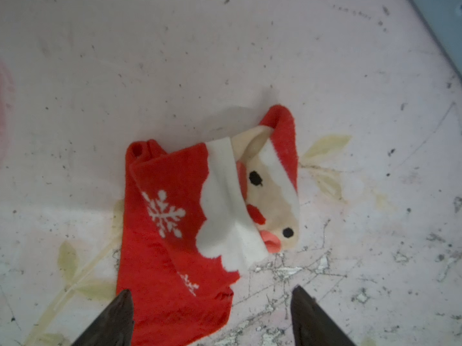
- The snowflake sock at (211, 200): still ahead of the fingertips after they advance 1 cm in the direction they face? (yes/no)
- Yes
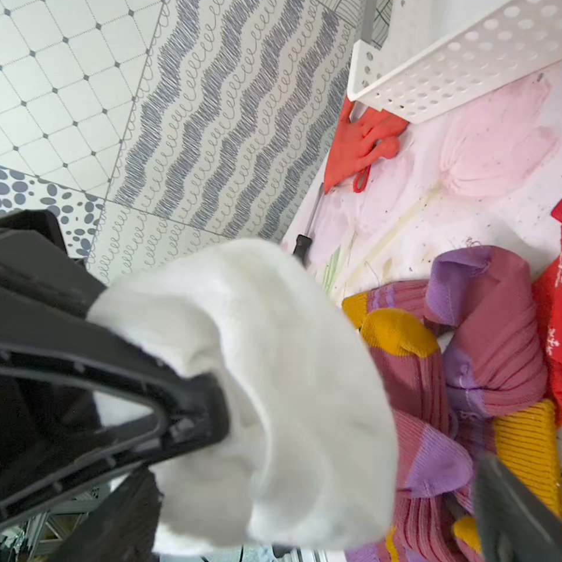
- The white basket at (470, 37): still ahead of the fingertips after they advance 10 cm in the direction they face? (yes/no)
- Yes
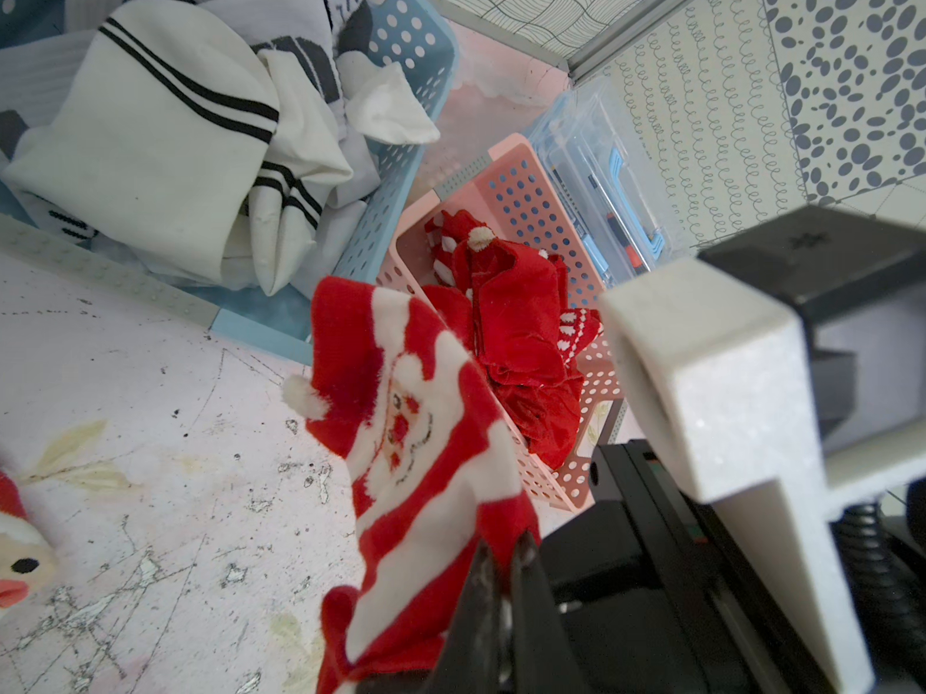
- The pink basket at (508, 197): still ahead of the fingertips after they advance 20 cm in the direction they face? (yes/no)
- Yes
